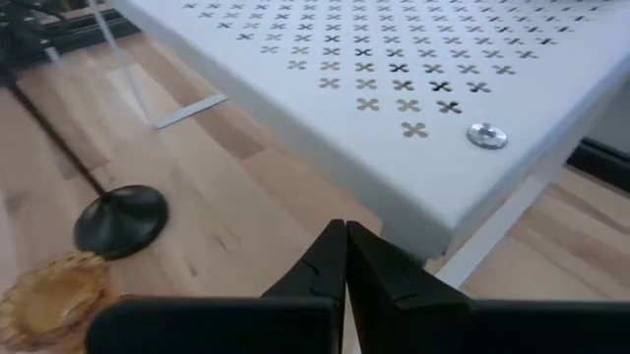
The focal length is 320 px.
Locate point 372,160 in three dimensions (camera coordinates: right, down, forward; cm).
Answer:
(1.5, -0.5, 8.4)

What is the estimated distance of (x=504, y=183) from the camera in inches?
3.27

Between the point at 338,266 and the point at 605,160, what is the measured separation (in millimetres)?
316

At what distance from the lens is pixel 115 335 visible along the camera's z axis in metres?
0.04

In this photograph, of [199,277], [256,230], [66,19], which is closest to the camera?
[199,277]

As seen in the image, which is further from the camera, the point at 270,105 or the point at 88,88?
the point at 88,88

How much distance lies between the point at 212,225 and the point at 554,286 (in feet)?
0.80

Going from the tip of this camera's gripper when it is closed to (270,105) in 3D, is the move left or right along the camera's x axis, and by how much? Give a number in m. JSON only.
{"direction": "left", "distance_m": 0.025}

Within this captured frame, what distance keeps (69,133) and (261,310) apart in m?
0.39

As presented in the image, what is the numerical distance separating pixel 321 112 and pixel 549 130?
0.07 meters

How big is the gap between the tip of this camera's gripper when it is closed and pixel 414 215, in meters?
0.04

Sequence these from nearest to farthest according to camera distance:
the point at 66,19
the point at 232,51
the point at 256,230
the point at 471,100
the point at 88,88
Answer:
the point at 471,100, the point at 232,51, the point at 256,230, the point at 88,88, the point at 66,19

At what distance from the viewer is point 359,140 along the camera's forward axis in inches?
3.52

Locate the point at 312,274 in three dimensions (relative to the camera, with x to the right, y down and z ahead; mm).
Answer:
(-1, 20, 68)

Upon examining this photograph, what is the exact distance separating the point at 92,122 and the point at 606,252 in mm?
478

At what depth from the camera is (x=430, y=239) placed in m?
0.08

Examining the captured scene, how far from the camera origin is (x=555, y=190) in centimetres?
26.9

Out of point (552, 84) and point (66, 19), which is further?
point (66, 19)

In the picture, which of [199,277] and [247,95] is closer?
[247,95]

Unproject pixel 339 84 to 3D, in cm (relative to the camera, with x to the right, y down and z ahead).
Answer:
(0.8, -3.1, 10.6)

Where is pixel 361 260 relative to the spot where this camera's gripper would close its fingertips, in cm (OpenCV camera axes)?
(0.1, 0.2, -2.9)

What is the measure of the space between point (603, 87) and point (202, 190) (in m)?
0.26

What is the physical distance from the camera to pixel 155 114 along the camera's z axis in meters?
0.35

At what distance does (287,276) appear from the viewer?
2.67 inches

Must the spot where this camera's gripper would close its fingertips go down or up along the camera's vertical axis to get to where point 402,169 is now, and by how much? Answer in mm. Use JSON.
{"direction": "up", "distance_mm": 21}

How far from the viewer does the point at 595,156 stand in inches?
10.89

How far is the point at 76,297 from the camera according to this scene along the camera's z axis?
12.3cm
